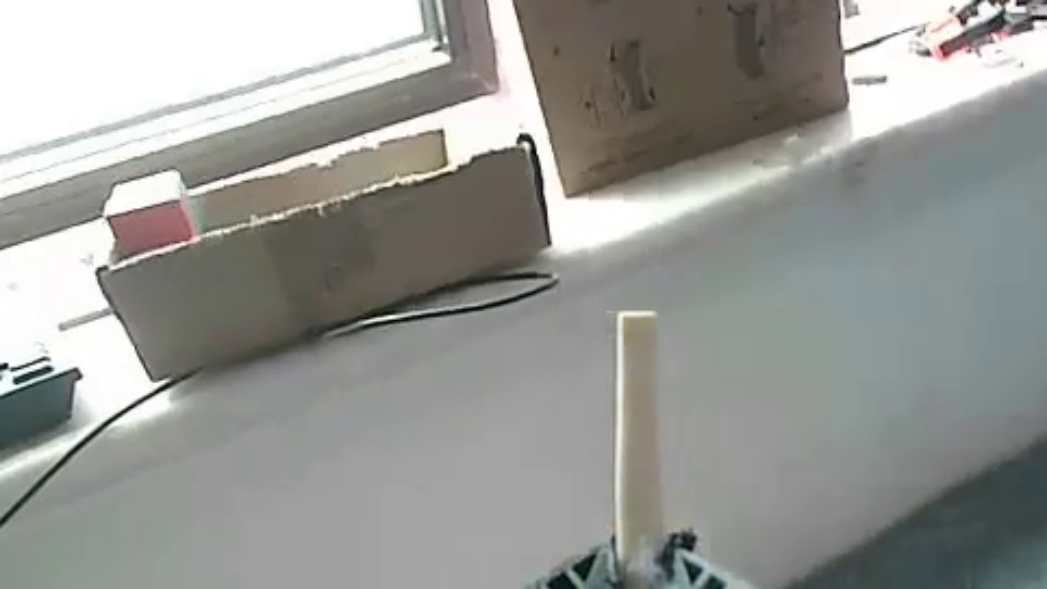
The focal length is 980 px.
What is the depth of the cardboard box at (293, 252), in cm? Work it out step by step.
Physical span ≈ 18.1 cm
Edges: (114, 308), (537, 178)
Span in the image = √((537 - 114)² + (308 - 178)²) = 443 px
Depth = focal length · physical span / span in the image = 980 · 18.1 / 443 = 40.0 cm
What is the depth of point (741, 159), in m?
0.546
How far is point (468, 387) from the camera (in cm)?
47.9
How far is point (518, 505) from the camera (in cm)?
52.4
